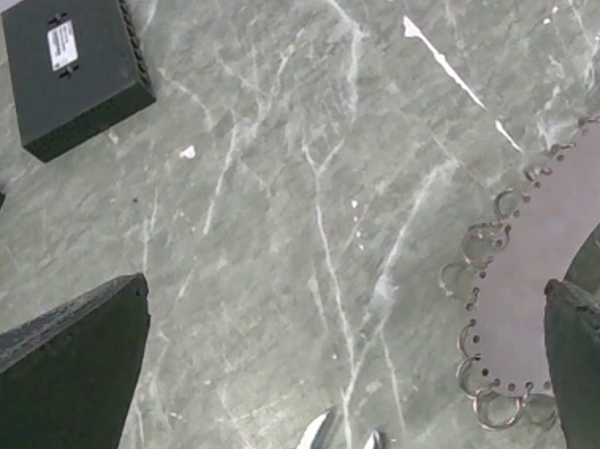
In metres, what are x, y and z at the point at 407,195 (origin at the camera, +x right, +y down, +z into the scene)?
(0.066, -0.018, 0.412)

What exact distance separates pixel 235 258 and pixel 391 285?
10.6 centimetres

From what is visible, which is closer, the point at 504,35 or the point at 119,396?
the point at 119,396

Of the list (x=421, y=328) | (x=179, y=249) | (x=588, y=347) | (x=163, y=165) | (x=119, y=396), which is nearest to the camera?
(x=588, y=347)

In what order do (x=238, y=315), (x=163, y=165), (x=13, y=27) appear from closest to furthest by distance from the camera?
(x=238, y=315) → (x=163, y=165) → (x=13, y=27)

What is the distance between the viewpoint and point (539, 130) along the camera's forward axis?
0.40 meters

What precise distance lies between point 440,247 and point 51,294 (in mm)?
268

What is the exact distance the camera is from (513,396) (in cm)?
33.3

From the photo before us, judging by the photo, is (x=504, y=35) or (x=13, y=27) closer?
(x=504, y=35)

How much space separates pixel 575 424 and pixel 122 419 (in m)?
0.09

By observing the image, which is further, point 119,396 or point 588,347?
point 119,396

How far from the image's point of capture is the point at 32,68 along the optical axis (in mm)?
556

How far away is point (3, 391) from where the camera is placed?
9.6 cm

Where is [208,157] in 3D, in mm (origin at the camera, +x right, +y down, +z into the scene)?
(-62, -47, 484)

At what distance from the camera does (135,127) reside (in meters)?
0.52

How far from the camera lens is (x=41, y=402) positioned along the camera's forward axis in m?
0.11

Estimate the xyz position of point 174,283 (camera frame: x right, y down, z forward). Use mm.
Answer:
(-78, 38, 449)

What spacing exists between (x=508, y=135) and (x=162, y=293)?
9.43 inches

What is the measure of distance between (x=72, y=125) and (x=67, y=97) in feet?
0.08

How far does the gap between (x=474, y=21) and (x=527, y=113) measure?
0.09 meters

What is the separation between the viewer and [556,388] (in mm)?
133

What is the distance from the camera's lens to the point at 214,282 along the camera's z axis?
0.44 m

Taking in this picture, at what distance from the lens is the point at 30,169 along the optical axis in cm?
54.5
